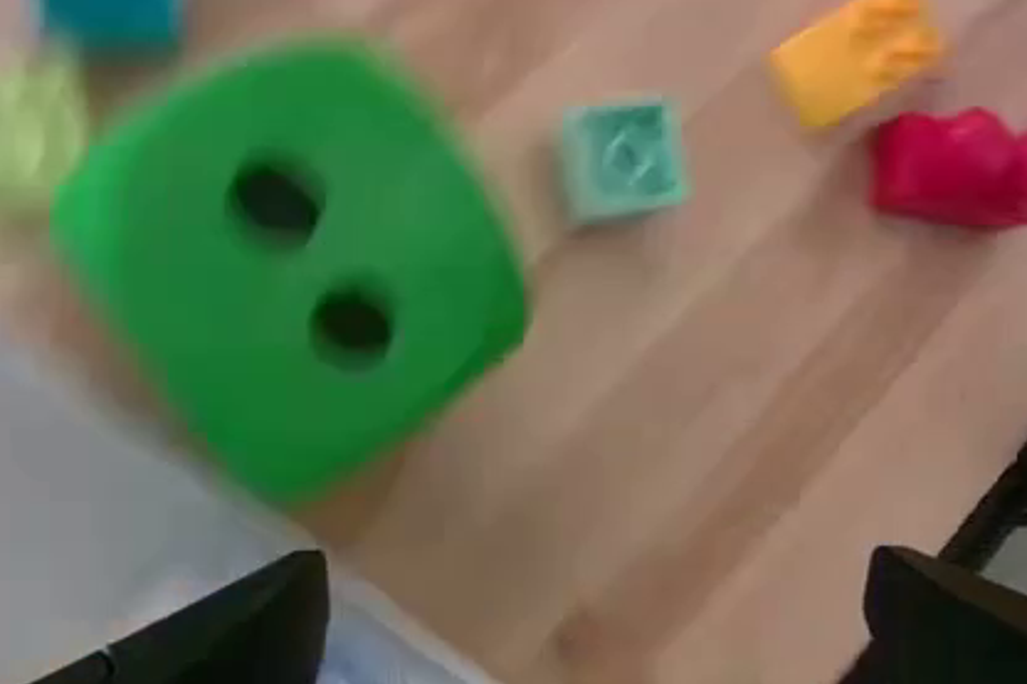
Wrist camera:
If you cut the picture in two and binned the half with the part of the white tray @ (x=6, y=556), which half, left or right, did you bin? Left.
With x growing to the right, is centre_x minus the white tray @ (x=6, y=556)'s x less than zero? No.
